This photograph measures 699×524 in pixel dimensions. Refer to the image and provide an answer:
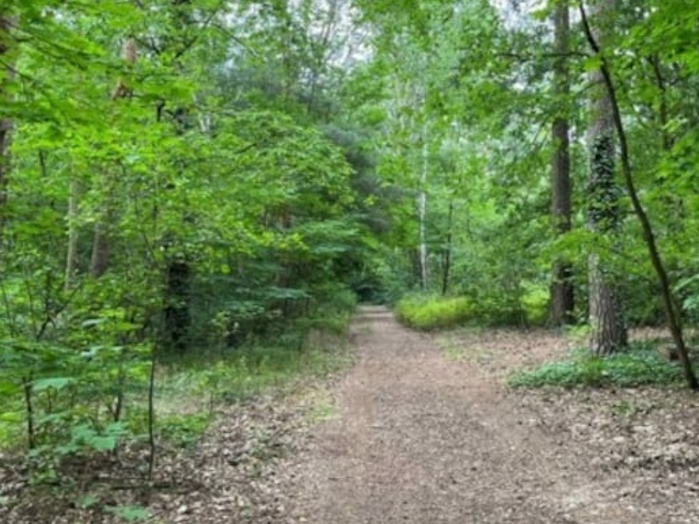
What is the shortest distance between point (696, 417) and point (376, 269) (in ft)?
74.0

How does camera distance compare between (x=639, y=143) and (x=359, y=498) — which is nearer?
(x=359, y=498)

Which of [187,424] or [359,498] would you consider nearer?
[359,498]

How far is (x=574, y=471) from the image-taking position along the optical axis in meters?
5.27

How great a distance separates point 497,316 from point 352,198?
6223mm

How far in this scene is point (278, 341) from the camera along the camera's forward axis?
14.0 metres

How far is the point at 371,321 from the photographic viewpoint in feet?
75.5

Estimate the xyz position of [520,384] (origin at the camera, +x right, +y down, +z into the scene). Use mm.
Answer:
(2515, 1806, 8893)

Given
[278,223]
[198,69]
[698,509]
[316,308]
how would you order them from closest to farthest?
[698,509]
[198,69]
[278,223]
[316,308]

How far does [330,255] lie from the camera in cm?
1606

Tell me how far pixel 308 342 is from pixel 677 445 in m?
9.98

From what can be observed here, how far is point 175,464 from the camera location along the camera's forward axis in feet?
19.5

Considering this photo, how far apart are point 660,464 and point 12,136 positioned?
7198mm

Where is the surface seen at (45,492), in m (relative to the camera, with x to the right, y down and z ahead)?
(-2.26, 1.73, 4.98)

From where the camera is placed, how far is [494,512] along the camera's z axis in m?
4.57

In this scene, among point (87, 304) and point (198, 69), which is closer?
point (87, 304)

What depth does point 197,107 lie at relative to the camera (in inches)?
346

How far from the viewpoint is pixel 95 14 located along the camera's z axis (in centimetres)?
420

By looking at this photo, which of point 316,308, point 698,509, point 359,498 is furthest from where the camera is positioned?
point 316,308

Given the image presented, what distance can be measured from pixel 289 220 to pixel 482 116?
8598 millimetres

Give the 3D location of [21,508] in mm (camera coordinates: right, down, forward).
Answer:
(-2316, 1759, 4751)

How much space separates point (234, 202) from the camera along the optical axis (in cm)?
837

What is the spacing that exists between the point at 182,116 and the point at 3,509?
329 inches
